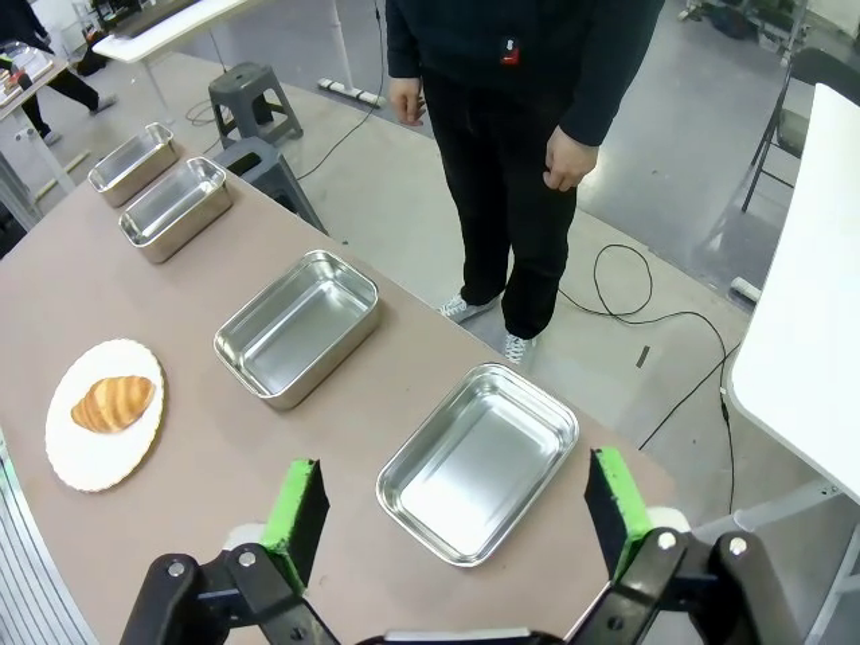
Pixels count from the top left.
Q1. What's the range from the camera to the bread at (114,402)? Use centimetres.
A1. 51.2

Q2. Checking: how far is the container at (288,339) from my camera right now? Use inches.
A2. 23.1

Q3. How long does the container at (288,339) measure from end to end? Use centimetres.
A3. 19.1

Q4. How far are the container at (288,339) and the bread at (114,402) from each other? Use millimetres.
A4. 243

